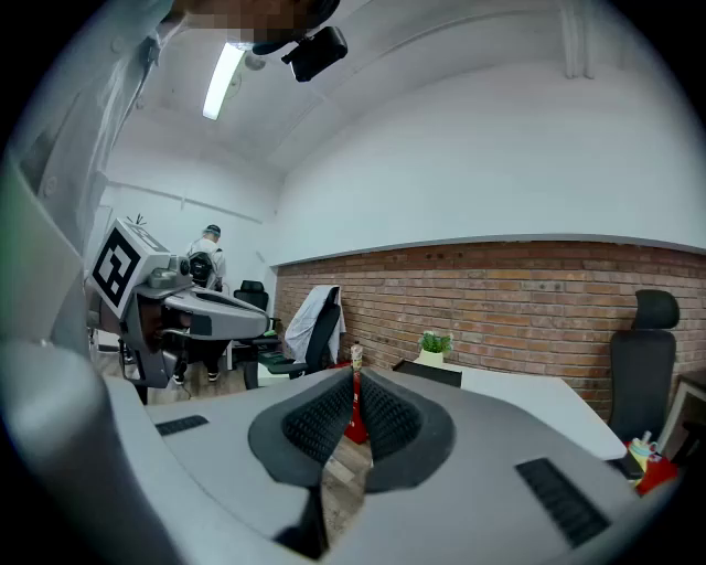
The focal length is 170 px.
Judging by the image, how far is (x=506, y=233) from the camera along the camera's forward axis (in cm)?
63.5

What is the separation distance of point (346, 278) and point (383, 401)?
144.9 cm

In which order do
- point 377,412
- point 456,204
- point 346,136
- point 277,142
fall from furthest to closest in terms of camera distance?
1. point 277,142
2. point 346,136
3. point 456,204
4. point 377,412

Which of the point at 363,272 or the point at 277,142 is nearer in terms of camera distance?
the point at 363,272

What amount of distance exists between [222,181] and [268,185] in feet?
2.764

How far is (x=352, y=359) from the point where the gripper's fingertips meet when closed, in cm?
117.8

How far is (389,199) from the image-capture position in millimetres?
1140

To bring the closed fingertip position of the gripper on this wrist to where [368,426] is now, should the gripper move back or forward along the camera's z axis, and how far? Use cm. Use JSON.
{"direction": "back", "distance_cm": 1.8}

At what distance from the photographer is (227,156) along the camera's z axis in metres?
2.086

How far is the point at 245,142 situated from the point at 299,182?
1.250 metres

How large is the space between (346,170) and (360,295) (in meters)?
1.298

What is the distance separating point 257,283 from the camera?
2387mm

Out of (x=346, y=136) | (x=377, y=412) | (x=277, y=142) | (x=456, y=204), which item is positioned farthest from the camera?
(x=277, y=142)

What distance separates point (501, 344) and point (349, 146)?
2293mm

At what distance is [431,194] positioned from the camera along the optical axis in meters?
0.927

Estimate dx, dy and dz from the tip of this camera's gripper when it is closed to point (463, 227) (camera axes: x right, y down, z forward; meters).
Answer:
(0.593, -0.345, 0.680)

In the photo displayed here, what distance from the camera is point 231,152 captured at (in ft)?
6.945

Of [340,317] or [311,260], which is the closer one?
[340,317]

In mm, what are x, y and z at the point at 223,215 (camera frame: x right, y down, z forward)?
(-2109, -1046, 2116)

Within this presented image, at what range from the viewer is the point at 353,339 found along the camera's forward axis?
1.364 meters

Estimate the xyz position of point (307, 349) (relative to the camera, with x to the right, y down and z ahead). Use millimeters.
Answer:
(-400, 554, 1269)

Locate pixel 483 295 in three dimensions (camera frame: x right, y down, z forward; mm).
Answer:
(714, 77, 793)

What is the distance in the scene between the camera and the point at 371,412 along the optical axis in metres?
0.089

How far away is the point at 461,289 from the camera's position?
2.890 feet

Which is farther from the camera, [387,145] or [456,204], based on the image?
[387,145]

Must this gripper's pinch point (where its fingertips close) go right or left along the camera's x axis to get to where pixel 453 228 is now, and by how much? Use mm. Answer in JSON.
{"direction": "right", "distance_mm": 551}

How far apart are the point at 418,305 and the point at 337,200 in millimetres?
1259
